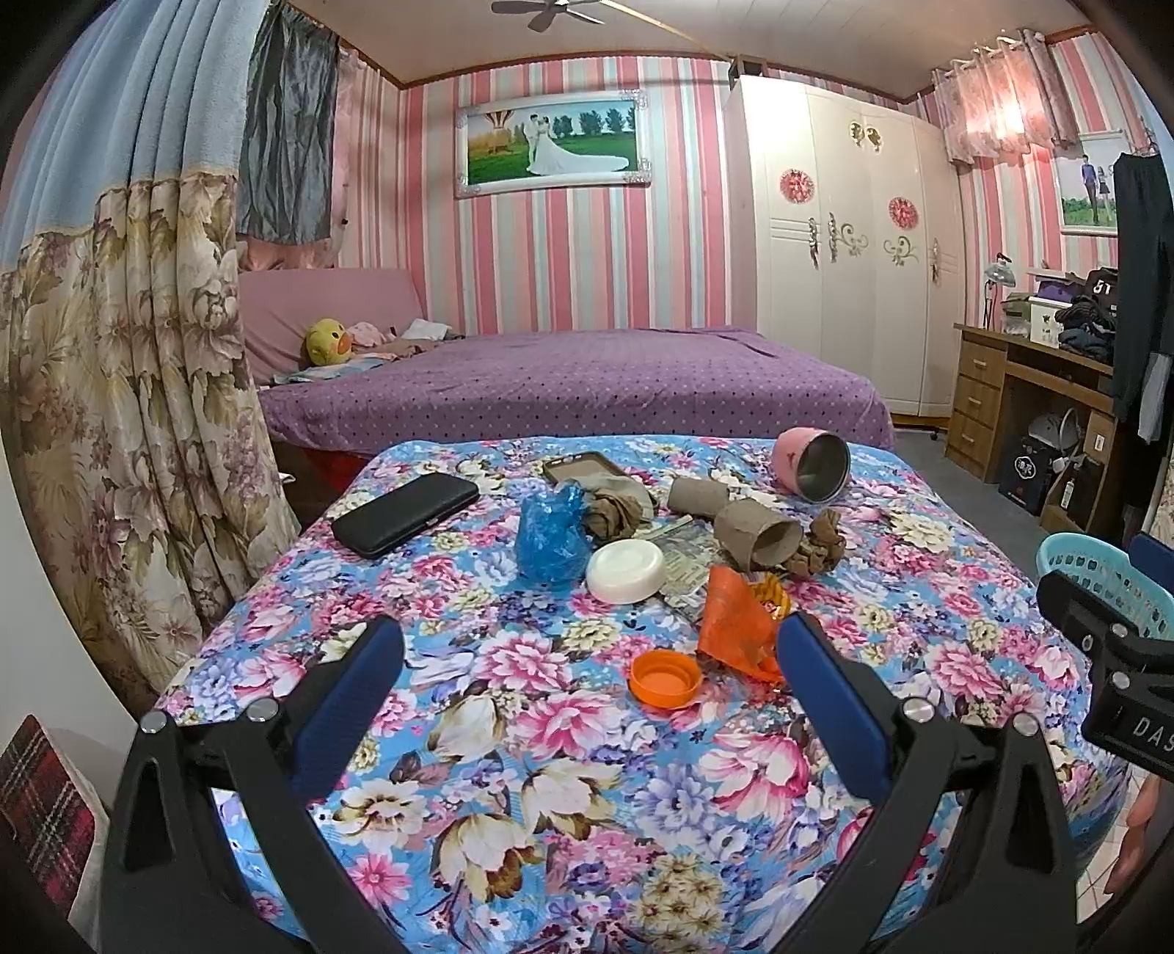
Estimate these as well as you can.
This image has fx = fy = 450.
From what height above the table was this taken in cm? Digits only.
20.5

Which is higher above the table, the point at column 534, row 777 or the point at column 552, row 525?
point at column 552, row 525

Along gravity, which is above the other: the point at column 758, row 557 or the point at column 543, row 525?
point at column 543, row 525

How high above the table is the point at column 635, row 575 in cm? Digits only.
1.8

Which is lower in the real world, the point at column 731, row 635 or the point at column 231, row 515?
point at column 231, row 515

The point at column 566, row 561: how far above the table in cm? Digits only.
3.1

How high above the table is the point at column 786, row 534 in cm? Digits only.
3.8

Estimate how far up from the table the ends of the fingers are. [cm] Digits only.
12.2

